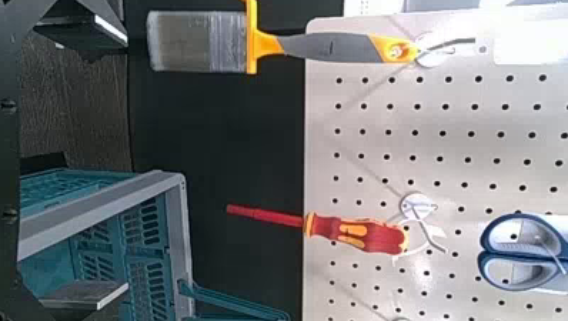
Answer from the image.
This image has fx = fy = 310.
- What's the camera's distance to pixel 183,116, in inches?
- 16.7 in
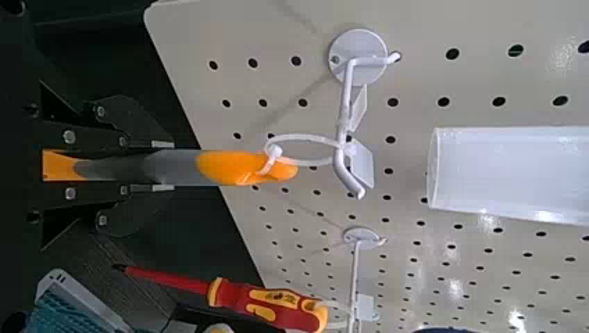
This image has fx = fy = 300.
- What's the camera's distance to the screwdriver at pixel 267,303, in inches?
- 9.8 in
